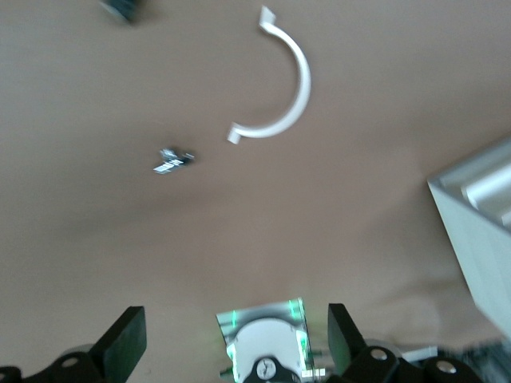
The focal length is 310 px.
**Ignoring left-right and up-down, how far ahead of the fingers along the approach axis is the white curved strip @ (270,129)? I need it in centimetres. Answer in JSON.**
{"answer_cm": 35.4}

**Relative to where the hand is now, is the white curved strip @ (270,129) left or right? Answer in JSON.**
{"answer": "right"}

